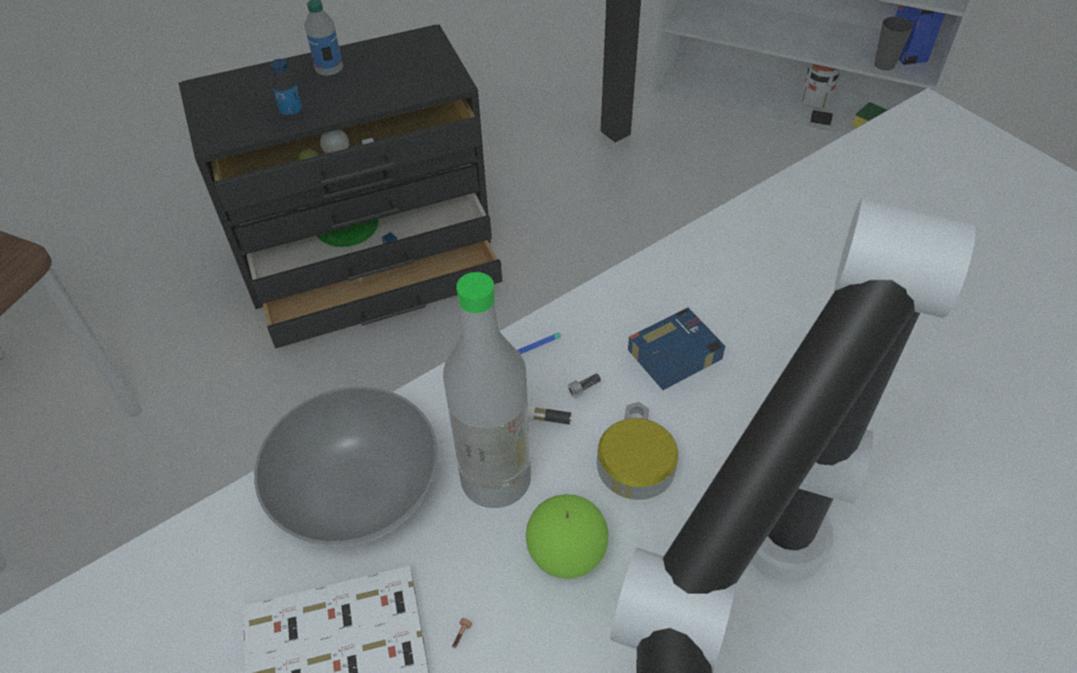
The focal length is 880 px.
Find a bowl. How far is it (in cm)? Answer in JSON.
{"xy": [346, 466], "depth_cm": 95.5}
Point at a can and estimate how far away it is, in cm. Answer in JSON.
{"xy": [637, 458], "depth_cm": 91.8}
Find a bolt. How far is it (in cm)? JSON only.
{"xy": [583, 384], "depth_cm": 100.7}
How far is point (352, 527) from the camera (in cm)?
90.6
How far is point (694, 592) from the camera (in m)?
0.584
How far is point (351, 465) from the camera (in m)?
0.955
